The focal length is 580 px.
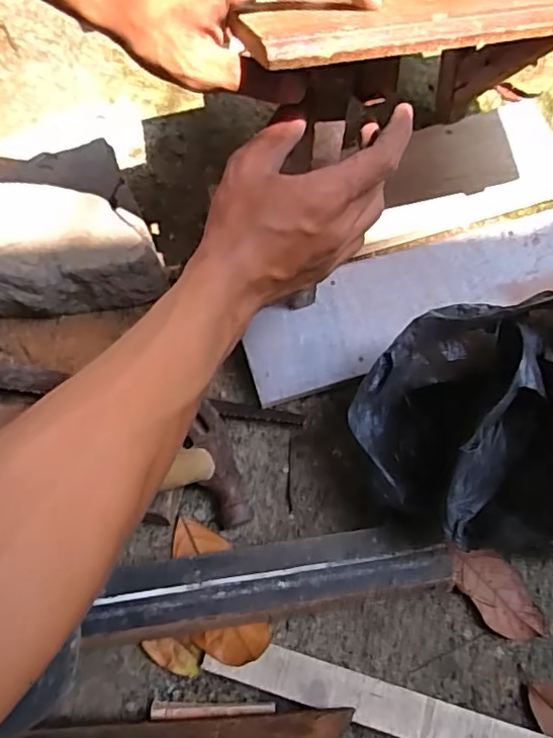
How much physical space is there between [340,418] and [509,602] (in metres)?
0.22

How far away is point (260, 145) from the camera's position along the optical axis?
35.6 cm

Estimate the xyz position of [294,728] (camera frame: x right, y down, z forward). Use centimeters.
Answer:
(1.4, 27.0, 41.3)

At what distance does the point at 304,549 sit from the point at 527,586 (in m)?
0.20

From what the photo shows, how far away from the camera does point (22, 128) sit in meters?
0.67

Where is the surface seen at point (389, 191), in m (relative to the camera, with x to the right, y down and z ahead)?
(0.112, -0.173, 0.593)

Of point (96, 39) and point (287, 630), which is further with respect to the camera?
point (96, 39)

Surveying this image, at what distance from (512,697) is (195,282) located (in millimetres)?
423

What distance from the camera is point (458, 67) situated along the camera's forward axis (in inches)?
22.90

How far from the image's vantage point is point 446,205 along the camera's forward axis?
0.60 metres

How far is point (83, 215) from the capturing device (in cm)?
53.5

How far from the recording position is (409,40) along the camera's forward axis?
31.7 cm

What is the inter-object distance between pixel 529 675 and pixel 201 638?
0.28m

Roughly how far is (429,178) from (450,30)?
0.937ft

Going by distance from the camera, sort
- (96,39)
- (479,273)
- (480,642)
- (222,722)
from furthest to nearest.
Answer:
(96,39), (479,273), (480,642), (222,722)

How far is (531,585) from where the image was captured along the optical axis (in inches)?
19.29

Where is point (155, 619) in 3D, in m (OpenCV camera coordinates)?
(-0.095, 0.196, 0.440)

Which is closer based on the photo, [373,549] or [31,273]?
[373,549]

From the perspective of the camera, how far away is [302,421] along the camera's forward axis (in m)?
0.54

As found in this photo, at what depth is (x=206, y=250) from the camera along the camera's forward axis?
0.34 meters

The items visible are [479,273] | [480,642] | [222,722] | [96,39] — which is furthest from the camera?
[96,39]

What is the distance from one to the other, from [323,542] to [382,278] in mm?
261
